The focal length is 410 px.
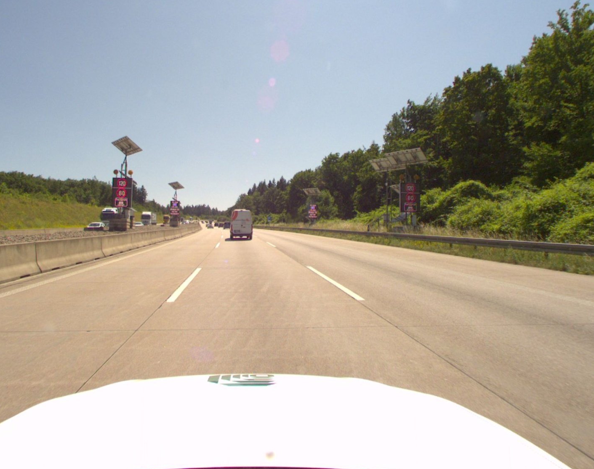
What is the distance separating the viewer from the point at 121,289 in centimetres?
929

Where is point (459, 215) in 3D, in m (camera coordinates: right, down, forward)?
(9.92, -1.26, 27.82)

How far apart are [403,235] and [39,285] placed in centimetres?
2051

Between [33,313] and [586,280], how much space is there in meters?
12.2

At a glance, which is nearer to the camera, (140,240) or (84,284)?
(84,284)

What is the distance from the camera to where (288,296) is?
335 inches

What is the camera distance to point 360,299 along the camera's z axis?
27.0 ft

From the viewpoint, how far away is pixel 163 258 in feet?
58.8

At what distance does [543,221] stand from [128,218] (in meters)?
23.7

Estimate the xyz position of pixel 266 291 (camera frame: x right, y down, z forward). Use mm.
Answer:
(-757, 1241, 9102)

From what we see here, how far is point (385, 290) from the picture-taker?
9511 millimetres

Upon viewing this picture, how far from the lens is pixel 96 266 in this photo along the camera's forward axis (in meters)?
14.4

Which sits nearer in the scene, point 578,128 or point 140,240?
point 140,240

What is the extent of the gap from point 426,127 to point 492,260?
188 ft

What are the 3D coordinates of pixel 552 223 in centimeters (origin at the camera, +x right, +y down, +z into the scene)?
(1098, -51, 2003)

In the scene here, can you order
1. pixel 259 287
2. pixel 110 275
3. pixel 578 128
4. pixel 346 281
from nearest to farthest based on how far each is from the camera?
1. pixel 259 287
2. pixel 346 281
3. pixel 110 275
4. pixel 578 128

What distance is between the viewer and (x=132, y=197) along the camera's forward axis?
27.0m

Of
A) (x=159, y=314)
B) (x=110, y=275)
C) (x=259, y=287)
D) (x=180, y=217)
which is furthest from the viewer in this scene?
(x=180, y=217)

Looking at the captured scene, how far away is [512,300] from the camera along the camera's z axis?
327 inches

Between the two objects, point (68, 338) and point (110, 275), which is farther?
point (110, 275)

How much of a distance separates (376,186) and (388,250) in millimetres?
56125

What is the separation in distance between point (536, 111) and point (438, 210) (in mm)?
21206

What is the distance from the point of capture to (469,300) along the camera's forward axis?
8.23 m
